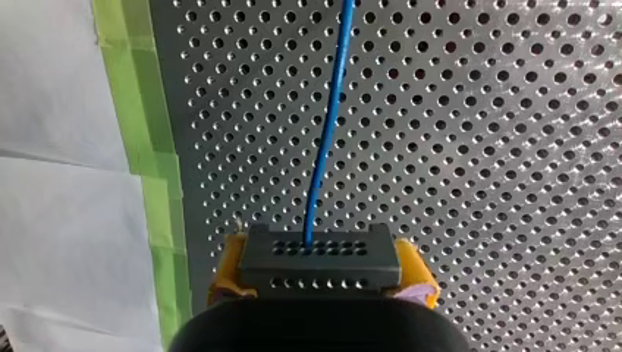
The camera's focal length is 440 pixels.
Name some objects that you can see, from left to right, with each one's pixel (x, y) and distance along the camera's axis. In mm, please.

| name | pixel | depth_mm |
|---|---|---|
| white paper sheet | [56, 103] | 410 |
| white paper sheet | [75, 252] | 504 |
| green masking tape | [123, 27] | 363 |

